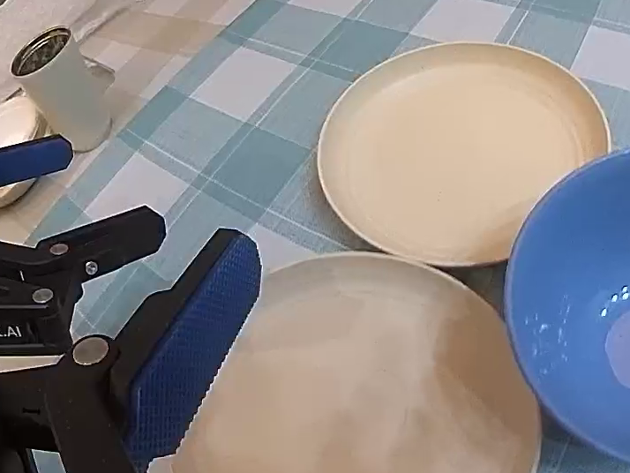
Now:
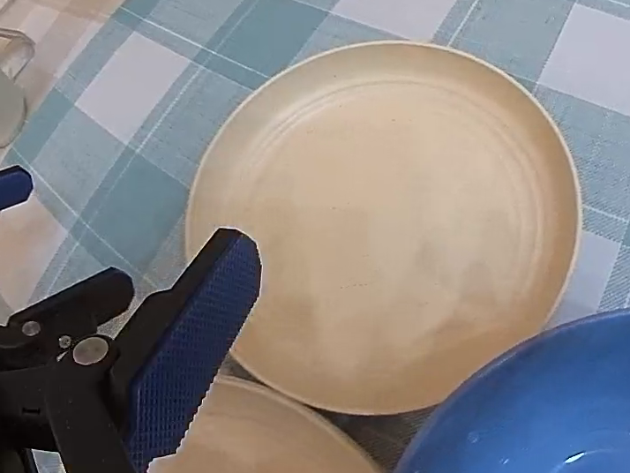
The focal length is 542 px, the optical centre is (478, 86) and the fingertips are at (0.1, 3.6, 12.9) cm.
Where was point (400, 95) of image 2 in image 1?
[472, 78]
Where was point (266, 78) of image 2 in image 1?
[368, 68]
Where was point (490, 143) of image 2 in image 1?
[540, 110]
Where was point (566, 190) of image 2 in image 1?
[599, 134]
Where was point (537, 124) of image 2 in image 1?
[574, 90]
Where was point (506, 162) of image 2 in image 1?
[552, 123]
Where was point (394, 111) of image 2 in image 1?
[469, 87]
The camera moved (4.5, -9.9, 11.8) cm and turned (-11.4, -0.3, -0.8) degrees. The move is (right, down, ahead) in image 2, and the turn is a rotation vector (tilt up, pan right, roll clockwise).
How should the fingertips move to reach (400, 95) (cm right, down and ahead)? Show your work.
Same point in image 1: (472, 78)
Lens distortion: small
With the camera's turn undone = (472, 78) rotated by (11.4, 0.3, 0.8) degrees = (476, -32)
Disparity in y = -32 - 95 = -127 px
Pixels from centre = -32 - 86 = -118 px
Depth = (focal length * move down - pixels from centre * move ahead) / disparity = (542 * (-9.9) - (-118) * 11.8) / (-127) = (-5365.8 - (-1392.4)) / (-127) = -3973.4 / (-127) = 31.3 cm
Right of the camera = (x - centre x) * depth / focal length = (400 - 478) * 31.3 / 542 = -4.5 cm
Down from the camera = (y - centre y) * depth / focal length = (95 - 86) * 31.3 / 542 = 0.5 cm
From the fingertips = (right, down, depth) - fingertips = (-4.5, 0.5, 31.3) - (0.1, 3.6, 12.9) = (-4.6, -3.1, 18.4) cm
If I closed now, would that point be between the fingertips? no
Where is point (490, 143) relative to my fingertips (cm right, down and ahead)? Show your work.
Same point in image 1: (540, 110)
Lens distortion: small
With the camera's turn undone = (540, 110) rotated by (11.4, 0.3, 0.8) degrees = (544, 2)
Disparity in y = 2 - 143 = -141 px
Pixels from centre = 2 - 86 = -84 px
Depth = (focal length * move down - pixels from centre * move ahead) / disparity = (542 * (-9.9) - (-84) * 11.8) / (-141) = (-5365.8 - (-991.2)) / (-141) = -4374.6 / (-141) = 31.0 cm
Right of the camera = (x - centre x) * depth / focal length = (490 - 478) * 31.0 / 542 = 0.7 cm
Down from the camera = (y - centre y) * depth / focal length = (143 - 86) * 31.0 / 542 = 3.3 cm
From the fingertips = (right, down, depth) - fingertips = (0.7, 3.3, 31.0) - (0.1, 3.6, 12.9) = (0.6, -0.3, 18.1) cm
If I closed now, would that point be between the fingertips? no
